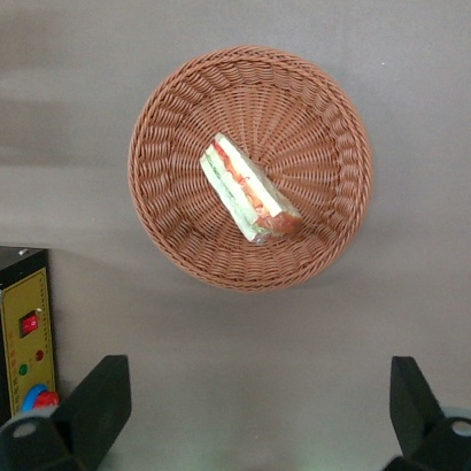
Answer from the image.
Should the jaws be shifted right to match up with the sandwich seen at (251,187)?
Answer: no
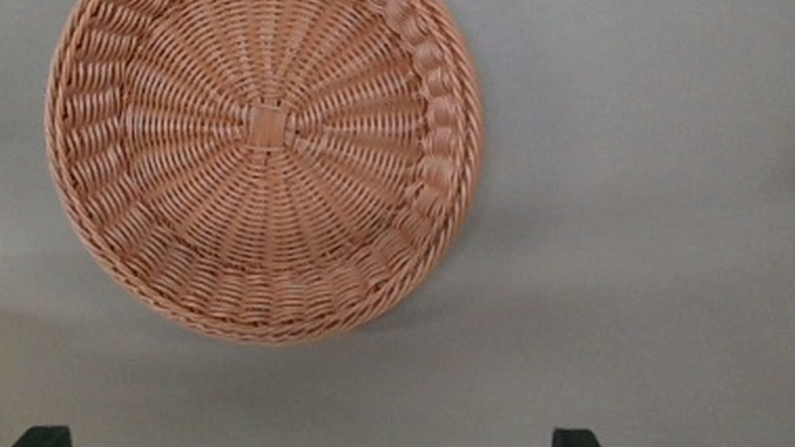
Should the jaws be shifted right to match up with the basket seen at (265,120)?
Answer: no
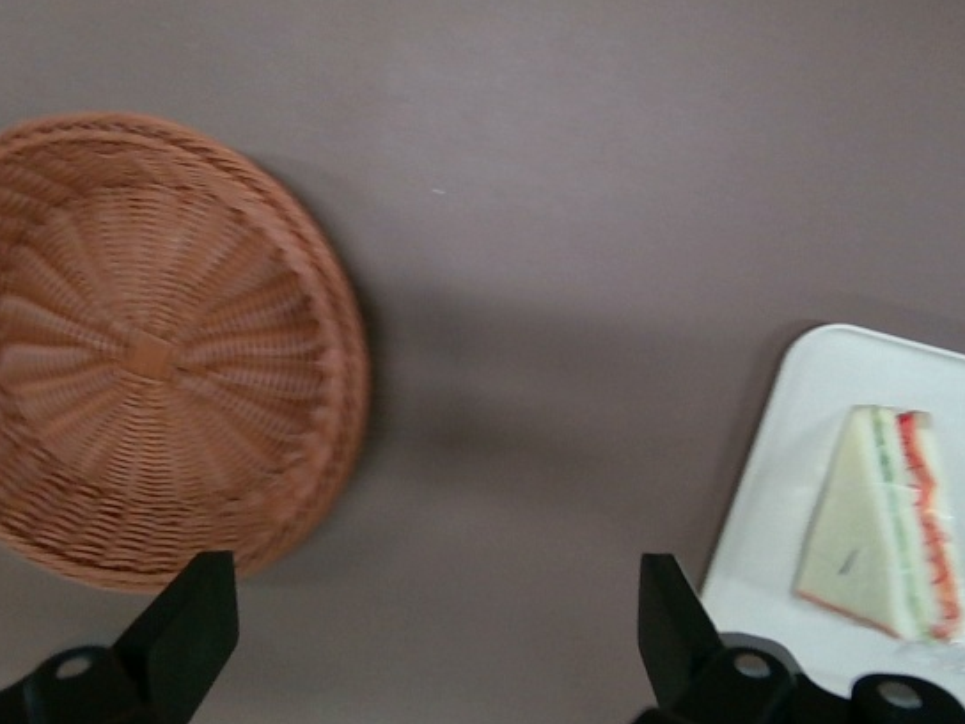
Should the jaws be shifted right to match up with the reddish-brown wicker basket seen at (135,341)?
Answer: no
